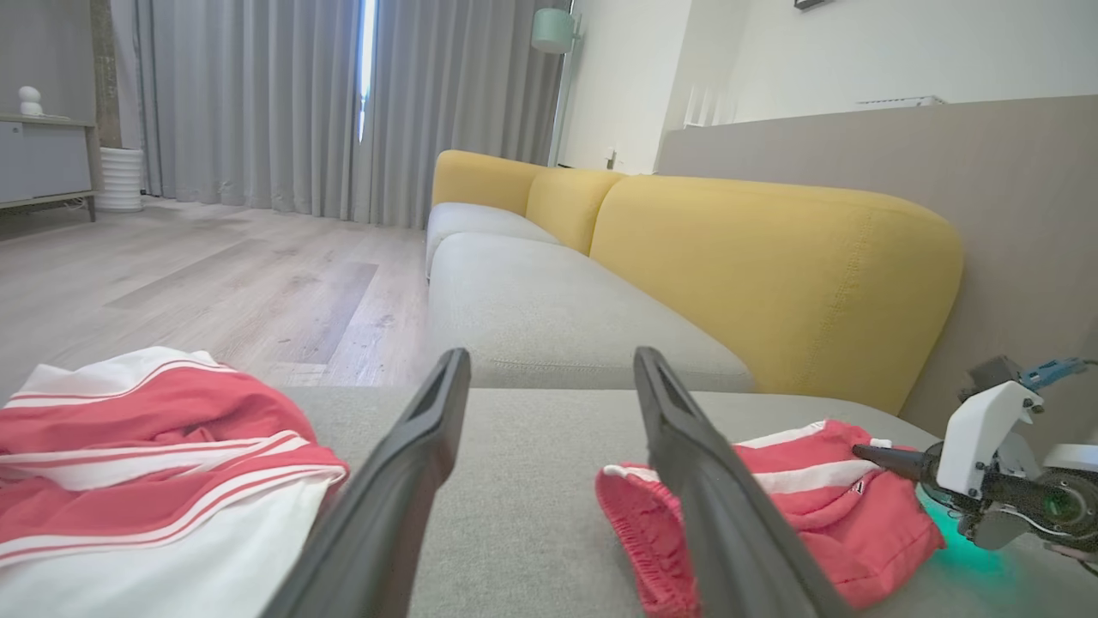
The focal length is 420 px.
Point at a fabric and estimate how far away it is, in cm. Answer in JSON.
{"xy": [810, 271], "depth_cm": 73.1}
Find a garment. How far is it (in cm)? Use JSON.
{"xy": [847, 505], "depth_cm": 29.6}
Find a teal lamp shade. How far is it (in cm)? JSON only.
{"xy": [551, 37], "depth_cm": 284.3}
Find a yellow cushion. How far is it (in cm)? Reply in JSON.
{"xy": [566, 190], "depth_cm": 205.2}
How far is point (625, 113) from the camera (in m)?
2.209
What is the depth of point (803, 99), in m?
1.486
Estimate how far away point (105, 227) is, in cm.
202.0
